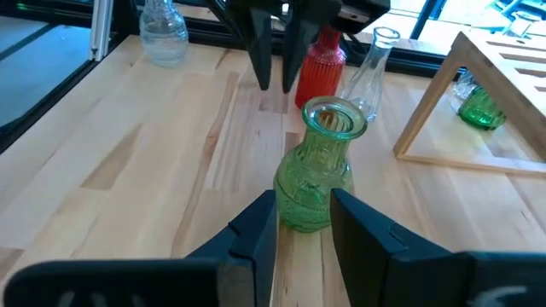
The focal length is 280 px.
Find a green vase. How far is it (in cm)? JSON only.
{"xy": [480, 112], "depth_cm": 44.4}
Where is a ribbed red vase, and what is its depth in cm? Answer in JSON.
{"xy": [322, 64], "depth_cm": 37.5}
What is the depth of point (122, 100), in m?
0.40
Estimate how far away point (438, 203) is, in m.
0.33
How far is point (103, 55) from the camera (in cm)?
46.9
